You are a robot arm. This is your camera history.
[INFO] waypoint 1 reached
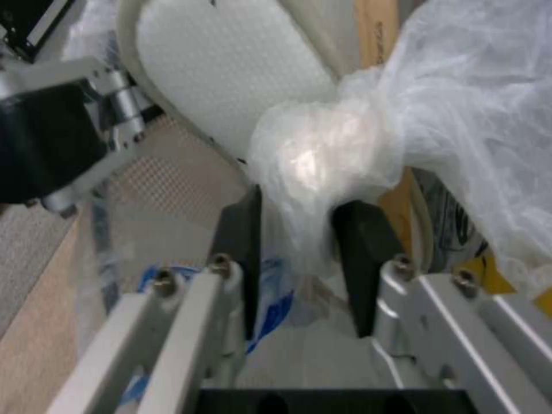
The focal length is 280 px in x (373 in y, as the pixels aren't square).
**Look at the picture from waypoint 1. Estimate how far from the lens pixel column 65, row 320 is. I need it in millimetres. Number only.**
592

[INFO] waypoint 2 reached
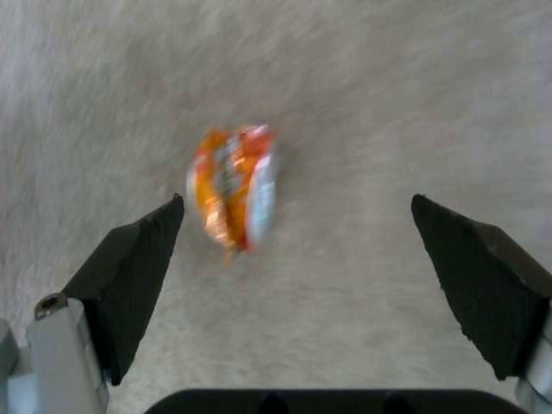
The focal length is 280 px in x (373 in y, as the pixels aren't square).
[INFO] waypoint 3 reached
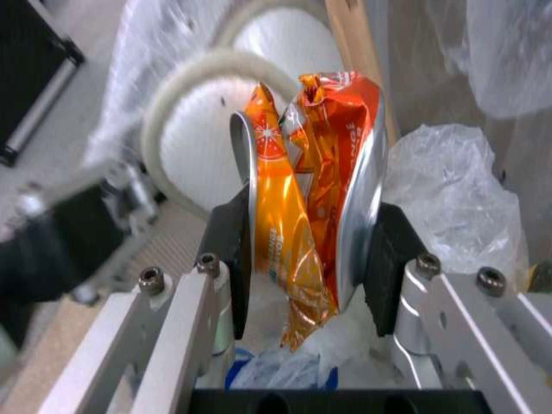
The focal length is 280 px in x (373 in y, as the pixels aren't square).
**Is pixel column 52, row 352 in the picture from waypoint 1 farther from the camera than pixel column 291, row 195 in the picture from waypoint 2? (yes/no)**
yes

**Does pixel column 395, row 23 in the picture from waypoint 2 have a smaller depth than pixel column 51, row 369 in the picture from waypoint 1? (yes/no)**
yes

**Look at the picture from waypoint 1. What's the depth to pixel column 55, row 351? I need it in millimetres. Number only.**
573

